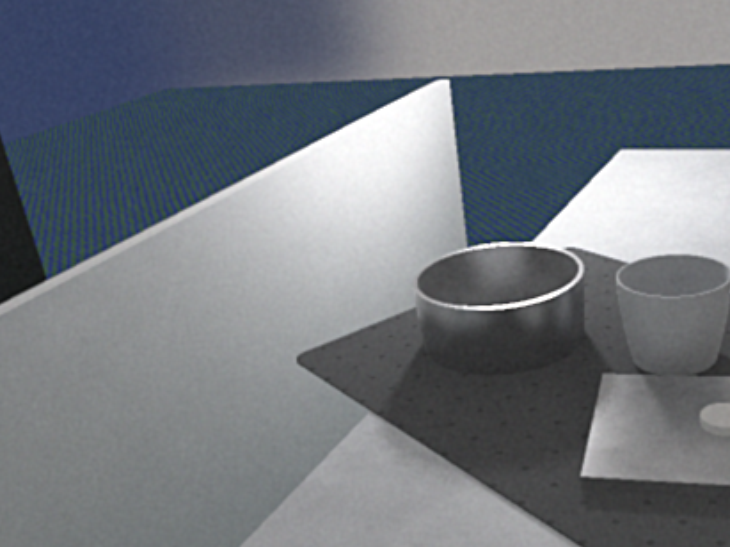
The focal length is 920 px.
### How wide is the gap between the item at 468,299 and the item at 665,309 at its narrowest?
1.4 in.

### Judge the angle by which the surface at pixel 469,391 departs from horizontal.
0°.

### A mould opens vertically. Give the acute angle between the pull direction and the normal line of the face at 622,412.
0°.

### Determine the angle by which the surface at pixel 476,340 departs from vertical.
3°.

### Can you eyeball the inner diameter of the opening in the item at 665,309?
3.4 in.

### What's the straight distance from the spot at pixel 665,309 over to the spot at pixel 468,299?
9.2 in.

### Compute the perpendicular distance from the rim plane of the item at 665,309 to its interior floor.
2.6 in.

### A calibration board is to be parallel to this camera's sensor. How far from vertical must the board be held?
21°.

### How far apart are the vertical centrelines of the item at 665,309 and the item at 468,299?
6.1 in.

